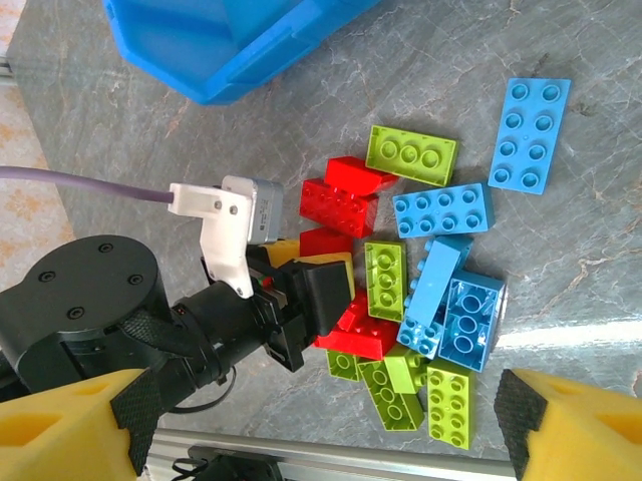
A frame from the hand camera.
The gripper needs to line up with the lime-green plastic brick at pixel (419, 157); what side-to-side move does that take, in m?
right 0.066m

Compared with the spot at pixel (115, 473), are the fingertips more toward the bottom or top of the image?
top

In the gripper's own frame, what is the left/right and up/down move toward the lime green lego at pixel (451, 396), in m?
right 0.096m, then down 0.165m

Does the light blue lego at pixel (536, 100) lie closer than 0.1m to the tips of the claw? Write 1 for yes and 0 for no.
0

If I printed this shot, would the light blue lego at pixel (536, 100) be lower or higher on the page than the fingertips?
higher

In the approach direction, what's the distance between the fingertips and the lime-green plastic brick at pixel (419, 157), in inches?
7.9in

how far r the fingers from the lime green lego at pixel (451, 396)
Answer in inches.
9.4in

